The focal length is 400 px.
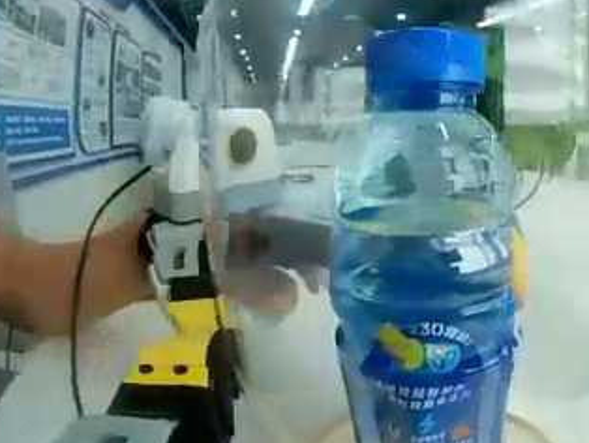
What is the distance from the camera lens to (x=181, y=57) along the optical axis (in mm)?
5990

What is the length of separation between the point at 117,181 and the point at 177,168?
3.70m

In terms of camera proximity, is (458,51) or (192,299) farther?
(192,299)

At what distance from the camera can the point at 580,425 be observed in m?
0.18

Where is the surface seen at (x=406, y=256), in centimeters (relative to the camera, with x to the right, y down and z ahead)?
(3.1, 1.0, 11.1)

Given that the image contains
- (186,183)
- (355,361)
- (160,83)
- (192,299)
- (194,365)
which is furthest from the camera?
(160,83)

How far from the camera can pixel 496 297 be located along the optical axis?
0.350ft

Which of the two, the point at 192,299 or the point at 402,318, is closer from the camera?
the point at 402,318

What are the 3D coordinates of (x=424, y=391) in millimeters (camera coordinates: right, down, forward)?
(36, 55, 113)

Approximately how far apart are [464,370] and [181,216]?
0.602 feet

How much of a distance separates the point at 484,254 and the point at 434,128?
1.62 inches

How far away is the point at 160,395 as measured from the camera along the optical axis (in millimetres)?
86

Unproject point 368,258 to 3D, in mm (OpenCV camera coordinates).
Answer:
(22, 11, 119)

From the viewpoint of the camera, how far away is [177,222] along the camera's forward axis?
0.24 meters

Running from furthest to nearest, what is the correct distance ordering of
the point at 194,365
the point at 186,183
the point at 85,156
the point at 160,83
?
1. the point at 160,83
2. the point at 85,156
3. the point at 186,183
4. the point at 194,365

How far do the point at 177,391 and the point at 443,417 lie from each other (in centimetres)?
8.4

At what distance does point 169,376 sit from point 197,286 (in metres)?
0.09

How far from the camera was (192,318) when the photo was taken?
0.521ft

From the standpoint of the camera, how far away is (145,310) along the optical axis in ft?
1.45

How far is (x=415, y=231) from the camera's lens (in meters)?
0.11

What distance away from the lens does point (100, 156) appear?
123.51 inches

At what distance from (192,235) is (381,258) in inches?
5.57

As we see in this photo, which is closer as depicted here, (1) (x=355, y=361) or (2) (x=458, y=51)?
(2) (x=458, y=51)
